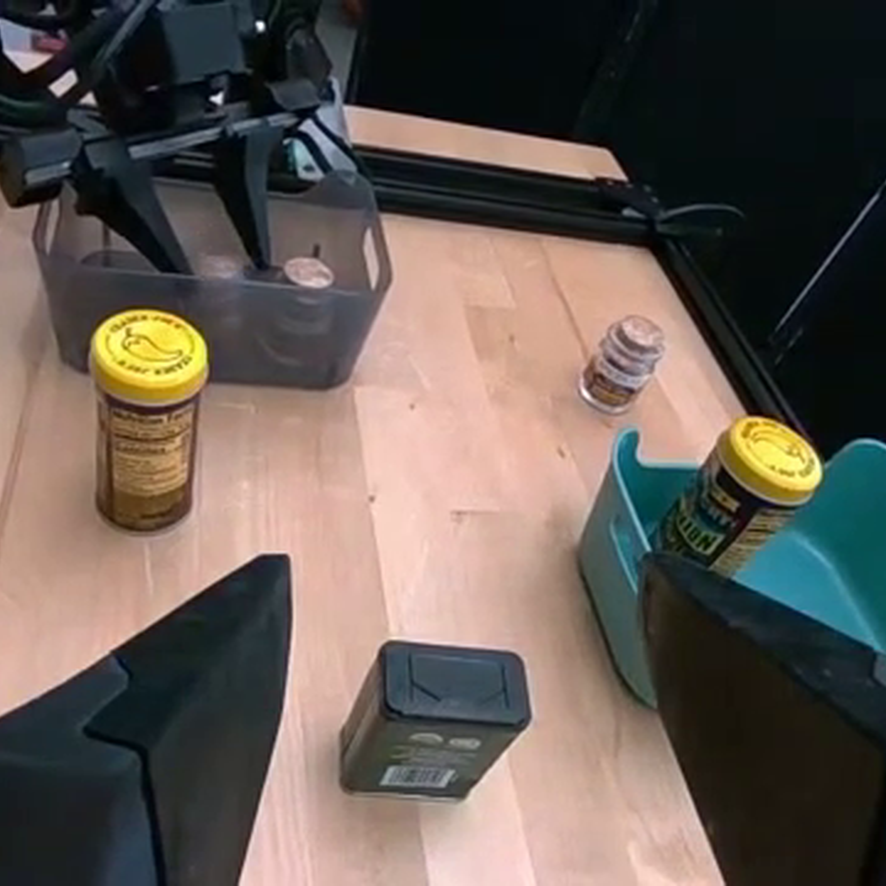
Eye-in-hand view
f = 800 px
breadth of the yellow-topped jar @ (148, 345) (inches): 1.6
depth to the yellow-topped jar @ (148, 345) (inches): 13.3
